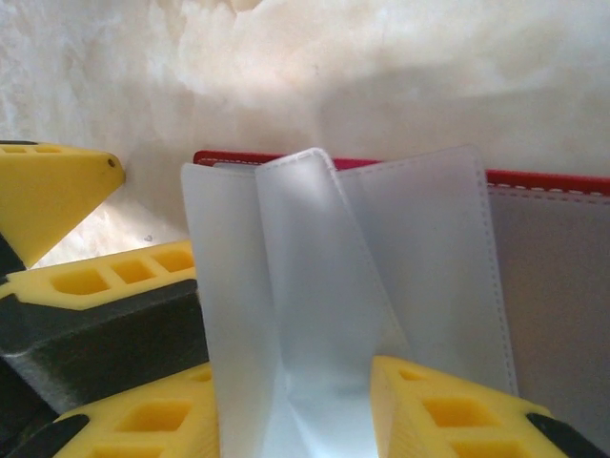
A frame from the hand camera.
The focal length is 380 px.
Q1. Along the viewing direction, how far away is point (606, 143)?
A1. Roughly 0.068 m.

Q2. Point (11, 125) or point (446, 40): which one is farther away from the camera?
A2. Point (11, 125).

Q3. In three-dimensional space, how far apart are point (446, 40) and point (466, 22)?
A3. Roughly 0.005 m.

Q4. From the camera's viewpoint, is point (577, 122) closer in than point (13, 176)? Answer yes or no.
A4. Yes.

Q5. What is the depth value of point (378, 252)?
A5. Roughly 0.094 m.

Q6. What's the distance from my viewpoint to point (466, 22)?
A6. Roughly 0.079 m.

